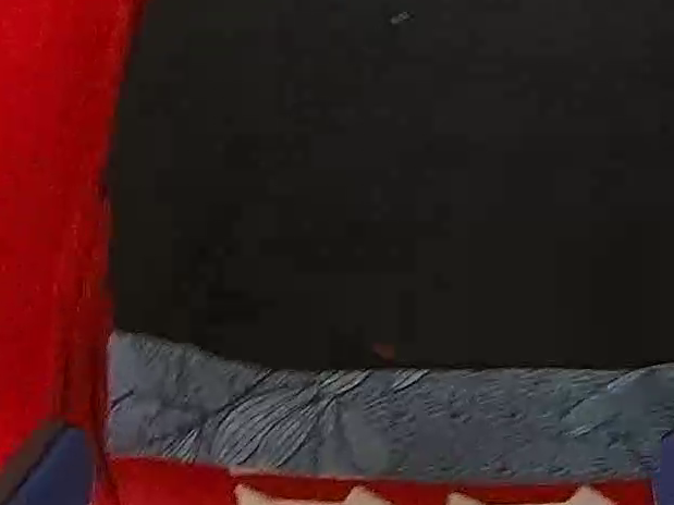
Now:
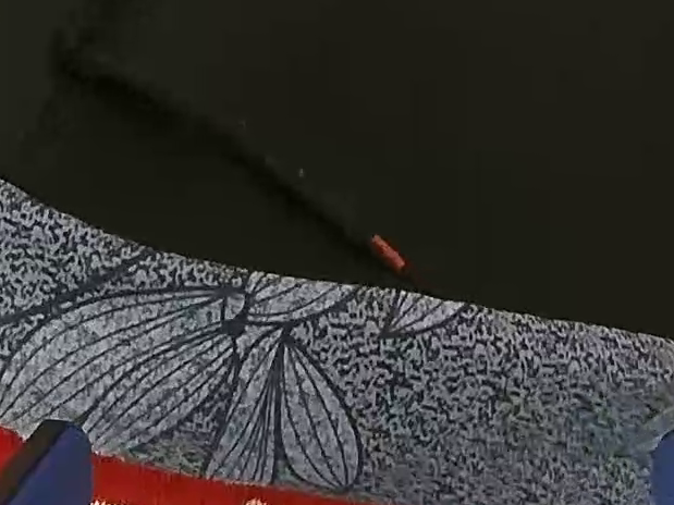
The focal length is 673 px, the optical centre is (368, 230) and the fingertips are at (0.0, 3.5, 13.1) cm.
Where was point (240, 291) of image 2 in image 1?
[315, 382]
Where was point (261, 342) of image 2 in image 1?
[329, 405]
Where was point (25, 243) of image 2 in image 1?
[214, 377]
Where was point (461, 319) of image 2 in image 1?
[426, 378]
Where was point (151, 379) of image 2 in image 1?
[281, 430]
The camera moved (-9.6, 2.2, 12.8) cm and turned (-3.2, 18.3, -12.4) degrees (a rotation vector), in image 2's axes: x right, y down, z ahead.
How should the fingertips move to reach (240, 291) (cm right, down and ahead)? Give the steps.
Same point in image 1: (315, 382)
Lens distortion: small
With the camera's turn undone = (315, 382) rotated by (3.2, -18.3, 12.4) degrees = (58, 314)
Disparity in x = 58 − 240 = -182 px
Pixels from centre = 58 − 368 = -310 px
Depth = (focal length × move right − pixels from centre × move ahead) ÷ disparity = (673 × (-9.6) − (-310) × 12.8) ÷ (-182) = (-6460.8 − (-3968)) ÷ (-182) = -2492.8 ÷ (-182) = 13.7 cm
Right of the camera = (x − centre x) × depth ÷ focal length = (240 − 368) × 13.7 ÷ 673 = -2.6 cm
Down from the camera = (y − centre y) × depth ÷ focal length = (291 − 230) × 13.7 ÷ 673 = 1.2 cm
From the fingertips = (right, down, depth) − fingertips = (-2.6, 1.2, 13.7) − (0.0, 3.5, 13.1) = (-2.6, -2.3, 0.6) cm
Is that point where the fingertips would close? no
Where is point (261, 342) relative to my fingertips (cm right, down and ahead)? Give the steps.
Same point in image 1: (329, 405)
Lens distortion: small
With the camera's turn undone = (329, 405) rotated by (3.2, -18.3, 12.4) degrees = (68, 340)
Disparity in x = 68 − 261 = -193 px
Pixels from centre = 68 − 368 = -300 px
Depth = (focal length × move right − pixels from centre × move ahead) ÷ disparity = (673 × (-9.6) − (-300) × 12.8) ÷ (-193) = (-6460.8 − (-3840)) ÷ (-193) = -2620.8 ÷ (-193) = 13.6 cm
Right of the camera = (x − centre x) × depth ÷ focal length = (261 − 368) × 13.6 ÷ 673 = -2.2 cm
Down from the camera = (y − centre y) × depth ÷ focal length = (342 − 230) × 13.6 ÷ 673 = 2.3 cm
From the fingertips = (right, down, depth) − fingertips = (-2.2, 2.3, 13.6) − (0.0, 3.5, 13.1) = (-2.2, -1.2, 0.5) cm
Is that point where the fingertips would close? maybe
